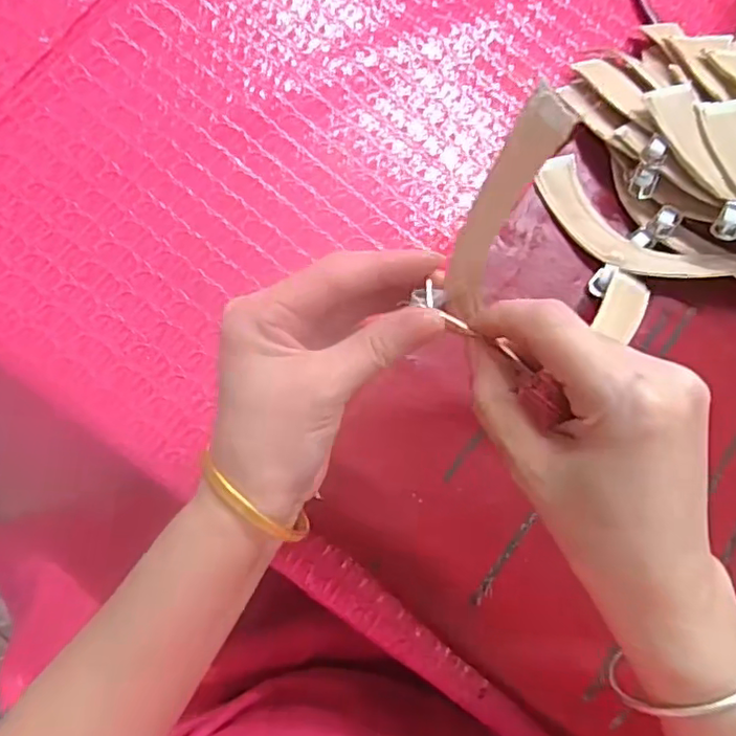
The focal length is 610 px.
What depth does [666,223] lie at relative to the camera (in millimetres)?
359

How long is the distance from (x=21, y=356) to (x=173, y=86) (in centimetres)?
18.3

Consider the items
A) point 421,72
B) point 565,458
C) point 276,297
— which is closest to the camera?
point 565,458

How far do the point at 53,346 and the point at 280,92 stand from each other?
20.2 cm

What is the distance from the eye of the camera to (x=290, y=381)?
0.221 m

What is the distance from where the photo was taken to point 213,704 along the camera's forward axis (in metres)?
0.406

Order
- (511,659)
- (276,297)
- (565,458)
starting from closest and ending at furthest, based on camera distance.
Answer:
(565,458) < (276,297) < (511,659)

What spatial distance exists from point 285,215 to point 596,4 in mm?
260

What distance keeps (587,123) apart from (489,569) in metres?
0.265

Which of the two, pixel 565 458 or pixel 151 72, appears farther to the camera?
pixel 151 72

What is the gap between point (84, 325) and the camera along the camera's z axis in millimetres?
338

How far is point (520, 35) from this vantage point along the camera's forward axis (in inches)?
16.12

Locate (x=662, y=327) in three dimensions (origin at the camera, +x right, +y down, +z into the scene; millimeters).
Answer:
(170, -23, 364)

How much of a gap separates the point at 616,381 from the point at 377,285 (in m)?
0.090

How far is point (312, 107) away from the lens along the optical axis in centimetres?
38.0

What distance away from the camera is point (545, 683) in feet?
1.029

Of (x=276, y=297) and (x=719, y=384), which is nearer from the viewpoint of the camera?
(x=276, y=297)

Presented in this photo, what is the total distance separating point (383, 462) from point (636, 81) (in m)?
0.265

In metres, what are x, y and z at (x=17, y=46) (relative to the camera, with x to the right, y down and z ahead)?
(-0.208, -0.190, 0.358)

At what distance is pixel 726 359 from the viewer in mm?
364

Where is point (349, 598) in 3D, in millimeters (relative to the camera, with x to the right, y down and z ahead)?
(-11, 125, 331)

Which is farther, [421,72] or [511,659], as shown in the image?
[421,72]

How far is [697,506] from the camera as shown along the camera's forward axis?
0.653 ft
